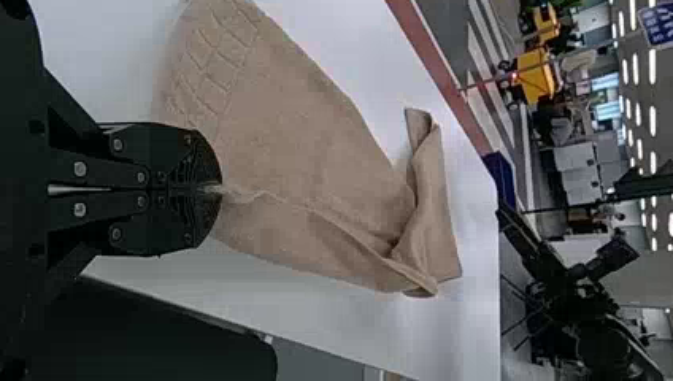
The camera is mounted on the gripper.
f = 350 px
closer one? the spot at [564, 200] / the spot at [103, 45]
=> spot at [103, 45]
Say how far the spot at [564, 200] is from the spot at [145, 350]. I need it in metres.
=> 9.594
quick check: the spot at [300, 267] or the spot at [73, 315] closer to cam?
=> spot at [300, 267]
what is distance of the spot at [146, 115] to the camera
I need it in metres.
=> 0.261
